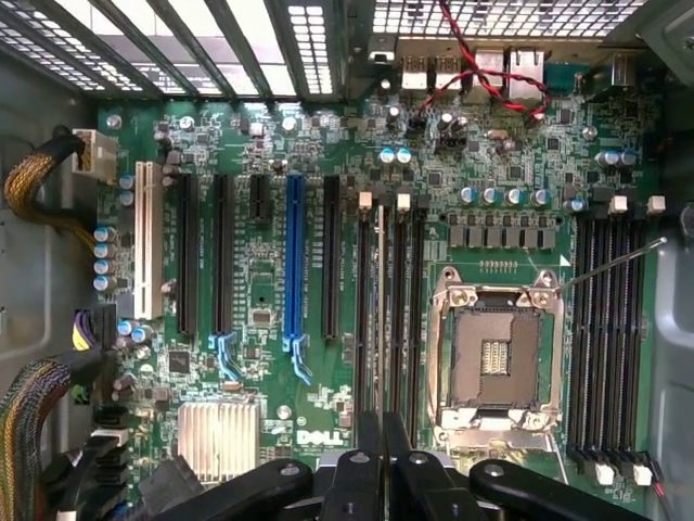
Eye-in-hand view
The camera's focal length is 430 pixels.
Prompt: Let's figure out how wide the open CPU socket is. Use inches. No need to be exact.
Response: 3 in

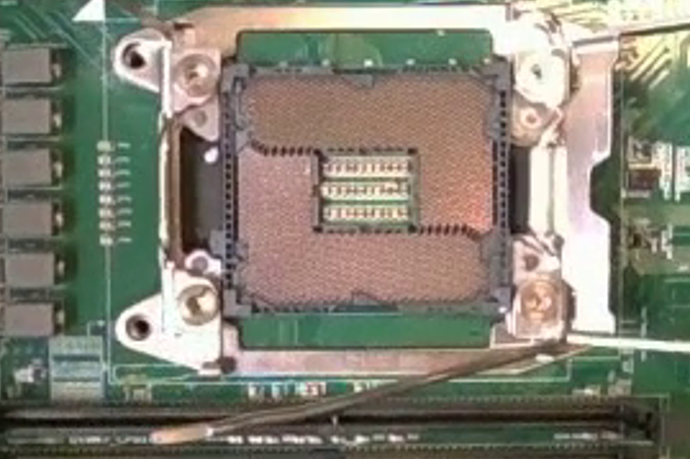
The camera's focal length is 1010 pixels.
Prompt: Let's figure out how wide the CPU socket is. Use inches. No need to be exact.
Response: 2 in

